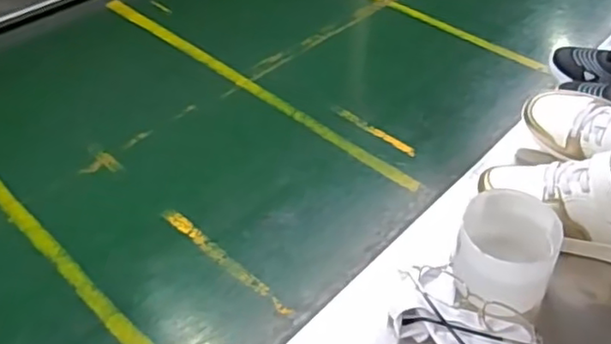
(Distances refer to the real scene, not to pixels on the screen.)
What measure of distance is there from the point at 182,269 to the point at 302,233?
0.444 feet

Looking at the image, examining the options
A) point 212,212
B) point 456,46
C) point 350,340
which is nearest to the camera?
point 350,340

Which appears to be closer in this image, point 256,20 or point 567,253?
point 567,253

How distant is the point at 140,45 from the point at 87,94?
5.24 inches

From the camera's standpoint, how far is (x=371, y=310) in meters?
0.609

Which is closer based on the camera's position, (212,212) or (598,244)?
(598,244)

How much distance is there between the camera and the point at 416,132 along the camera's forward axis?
2.770ft

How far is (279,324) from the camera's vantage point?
0.630 meters

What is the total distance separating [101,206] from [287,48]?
0.405 metres

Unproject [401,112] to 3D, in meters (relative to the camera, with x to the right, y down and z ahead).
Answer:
(0.137, -0.084, 0.875)

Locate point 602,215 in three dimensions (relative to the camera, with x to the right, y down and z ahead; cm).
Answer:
(29.4, 4.3, 60.3)

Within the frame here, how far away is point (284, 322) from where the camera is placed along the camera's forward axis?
632mm

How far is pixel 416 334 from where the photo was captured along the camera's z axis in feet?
1.897

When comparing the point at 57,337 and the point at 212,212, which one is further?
the point at 212,212

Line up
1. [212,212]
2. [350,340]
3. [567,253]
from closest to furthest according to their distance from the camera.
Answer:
[350,340] < [567,253] < [212,212]

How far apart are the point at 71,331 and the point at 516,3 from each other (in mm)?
870

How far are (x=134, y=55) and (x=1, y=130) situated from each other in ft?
0.701

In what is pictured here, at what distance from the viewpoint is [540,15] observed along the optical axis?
1039 mm

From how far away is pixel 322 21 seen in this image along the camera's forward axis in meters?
1.079

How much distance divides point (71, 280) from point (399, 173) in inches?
15.23

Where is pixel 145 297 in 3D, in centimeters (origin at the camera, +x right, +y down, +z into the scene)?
(-16.2, 12.6, 66.5)

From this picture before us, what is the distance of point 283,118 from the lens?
87.2 centimetres

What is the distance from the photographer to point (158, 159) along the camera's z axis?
81.3 centimetres
